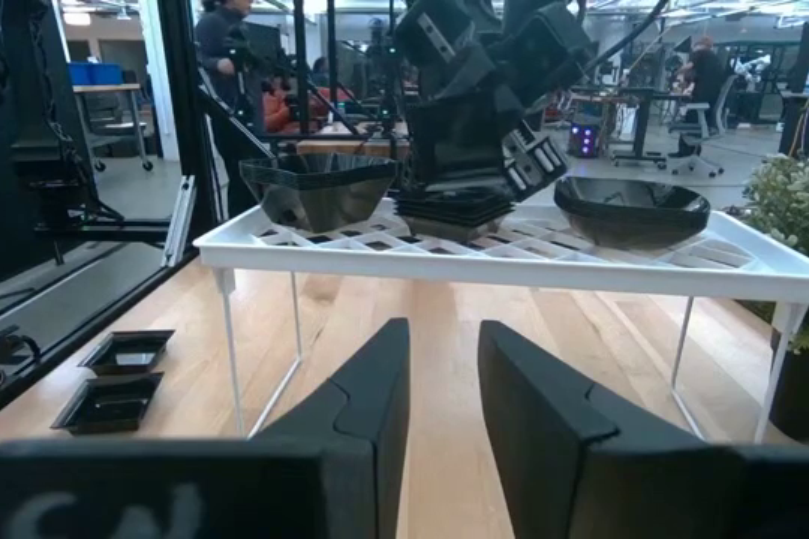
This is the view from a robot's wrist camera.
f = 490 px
Along the tool axis, the plate at pixel <454, 202> sits beyond the tool tip by 22.2 centimeters.
To grasp the plate at pixel <454, 202>, the jaws have to slide right.
